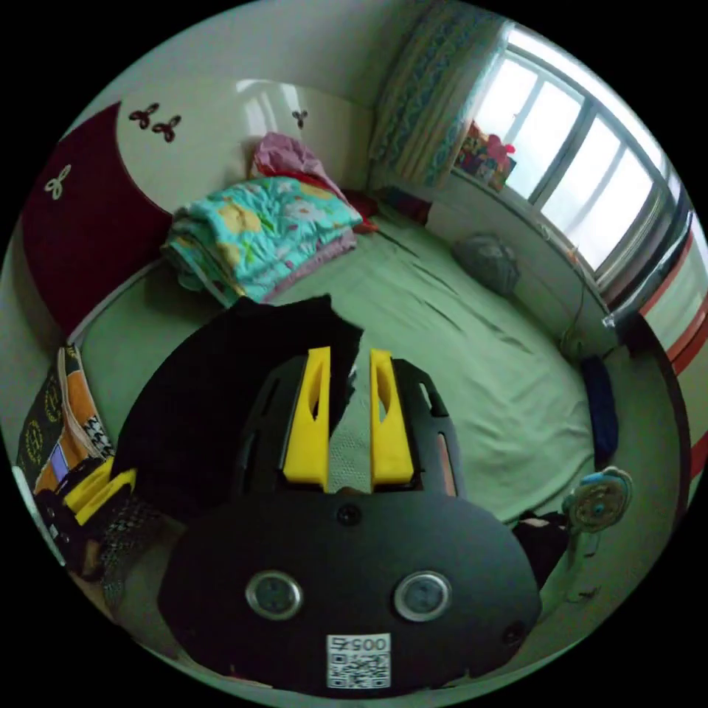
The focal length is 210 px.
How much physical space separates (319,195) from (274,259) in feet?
1.162

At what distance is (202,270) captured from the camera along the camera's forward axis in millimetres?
365

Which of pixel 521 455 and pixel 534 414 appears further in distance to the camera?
pixel 534 414

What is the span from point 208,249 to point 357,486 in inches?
23.26

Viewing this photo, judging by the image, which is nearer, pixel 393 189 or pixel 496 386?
pixel 496 386

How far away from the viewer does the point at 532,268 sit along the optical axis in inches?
36.03

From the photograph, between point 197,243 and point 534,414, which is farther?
point 534,414

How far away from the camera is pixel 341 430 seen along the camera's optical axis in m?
0.397

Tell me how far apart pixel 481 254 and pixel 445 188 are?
1.543ft

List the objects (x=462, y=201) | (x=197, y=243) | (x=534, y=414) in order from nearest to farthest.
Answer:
(x=197, y=243) < (x=534, y=414) < (x=462, y=201)

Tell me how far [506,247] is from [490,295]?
0.325m

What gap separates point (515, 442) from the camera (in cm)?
50.1

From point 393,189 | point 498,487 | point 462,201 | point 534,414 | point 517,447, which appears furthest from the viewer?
point 393,189

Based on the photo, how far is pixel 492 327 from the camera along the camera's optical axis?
0.789m

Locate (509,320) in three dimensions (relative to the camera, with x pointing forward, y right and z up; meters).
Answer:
(0.882, 0.787, 0.202)

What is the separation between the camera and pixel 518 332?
857 mm

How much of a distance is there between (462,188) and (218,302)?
136.0 cm

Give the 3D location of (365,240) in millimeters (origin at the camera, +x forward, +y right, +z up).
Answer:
(834, 39, 531)

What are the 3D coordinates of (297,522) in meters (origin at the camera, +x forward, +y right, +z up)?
(0.042, -0.015, -0.042)

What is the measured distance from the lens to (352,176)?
0.948m

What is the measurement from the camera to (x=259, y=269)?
0.412 m

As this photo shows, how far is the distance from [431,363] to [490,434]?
0.275 meters

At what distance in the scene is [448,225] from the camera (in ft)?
3.459
